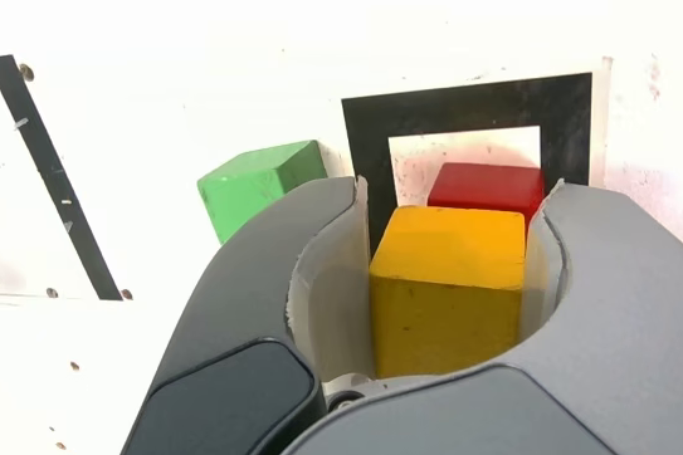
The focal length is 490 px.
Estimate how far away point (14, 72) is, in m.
0.25
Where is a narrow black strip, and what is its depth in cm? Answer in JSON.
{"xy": [4, 68], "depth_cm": 25.4}
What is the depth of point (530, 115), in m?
0.19
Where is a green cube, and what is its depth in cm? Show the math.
Pixel: (238, 190)
Edges: (208, 213), (316, 142)
Size in the image = sqrt((316 - 208)^2 + (213 - 142)^2) = 129 px
Physical size ≈ 5.5 cm
Distance = focal length * physical size / size in the image = 490 * 5.5 / 129 = 20.9 cm
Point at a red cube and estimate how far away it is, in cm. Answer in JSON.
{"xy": [464, 185], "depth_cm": 18.5}
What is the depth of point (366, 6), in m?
0.19
